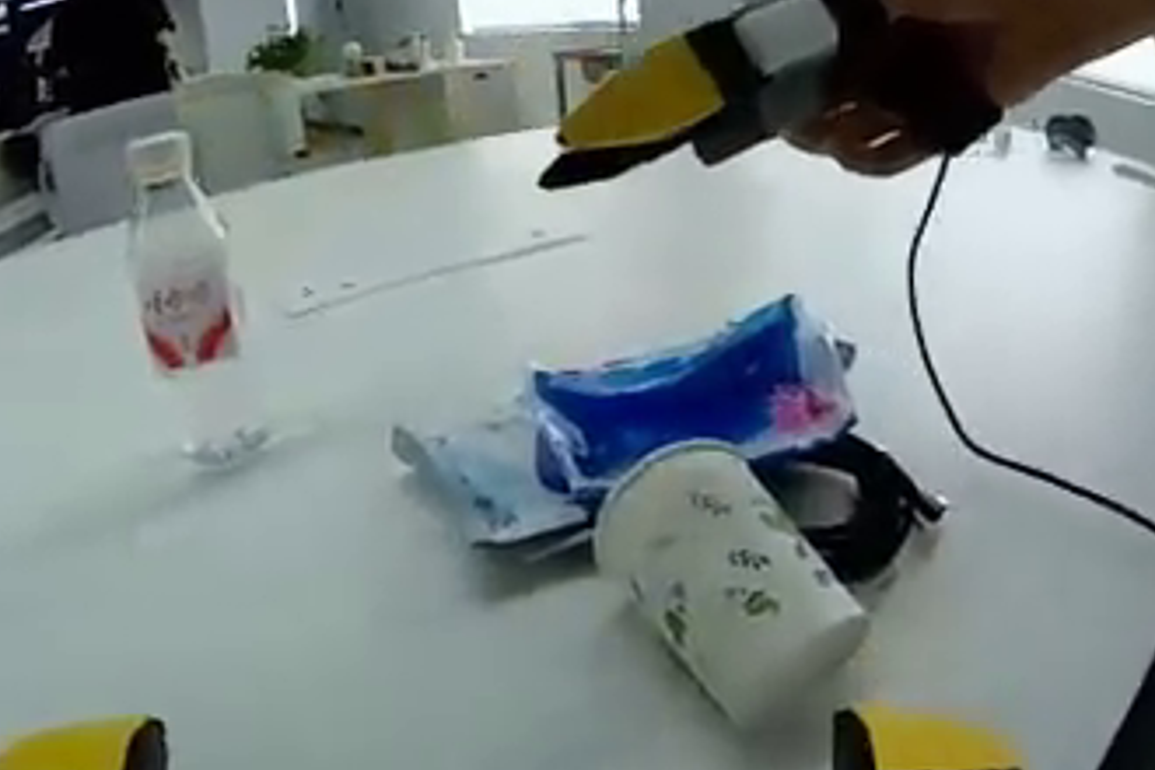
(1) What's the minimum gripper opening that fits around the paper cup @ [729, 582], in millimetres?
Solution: 55 millimetres
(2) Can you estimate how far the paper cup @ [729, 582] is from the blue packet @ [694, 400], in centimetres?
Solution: 12.7 centimetres
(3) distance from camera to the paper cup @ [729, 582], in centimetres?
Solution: 20.5 centimetres
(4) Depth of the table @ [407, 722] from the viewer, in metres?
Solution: 0.232 metres
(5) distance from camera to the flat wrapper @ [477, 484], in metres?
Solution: 0.319 metres
